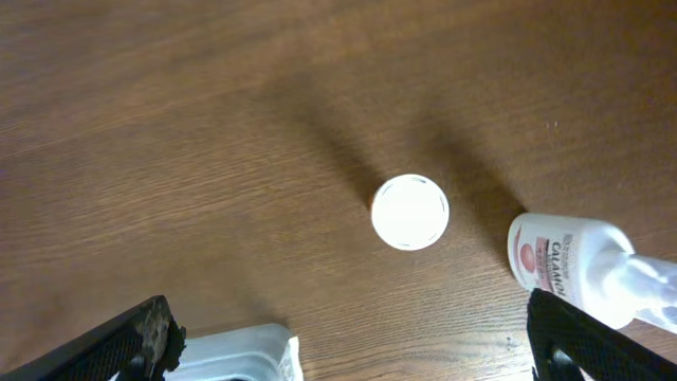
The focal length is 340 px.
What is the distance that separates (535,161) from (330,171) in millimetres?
172

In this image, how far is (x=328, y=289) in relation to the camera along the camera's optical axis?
29.4cm

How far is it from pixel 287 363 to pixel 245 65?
0.24 meters

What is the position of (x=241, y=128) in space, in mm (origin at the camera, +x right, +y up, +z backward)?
(-82, 53, -300)

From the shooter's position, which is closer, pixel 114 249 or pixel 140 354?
pixel 140 354

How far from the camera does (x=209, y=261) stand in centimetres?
30.1

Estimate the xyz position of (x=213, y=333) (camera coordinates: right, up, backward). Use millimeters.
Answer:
(-107, -127, -300)

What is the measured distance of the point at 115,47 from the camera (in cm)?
30.8

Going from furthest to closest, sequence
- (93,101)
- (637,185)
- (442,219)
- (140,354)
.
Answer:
(93,101), (637,185), (442,219), (140,354)

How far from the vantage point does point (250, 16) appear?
0.30m

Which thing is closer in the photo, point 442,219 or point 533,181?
point 442,219

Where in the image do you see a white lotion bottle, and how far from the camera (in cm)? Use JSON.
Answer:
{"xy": [555, 259], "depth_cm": 21.2}

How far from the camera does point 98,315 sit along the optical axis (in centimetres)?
30.6

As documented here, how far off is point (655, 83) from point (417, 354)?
29.8cm

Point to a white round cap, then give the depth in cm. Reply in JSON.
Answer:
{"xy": [410, 212], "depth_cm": 15.5}

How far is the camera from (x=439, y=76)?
0.29 metres

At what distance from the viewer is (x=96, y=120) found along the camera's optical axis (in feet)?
1.01

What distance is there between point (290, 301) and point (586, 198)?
0.26 m

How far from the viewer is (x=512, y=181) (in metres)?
0.29
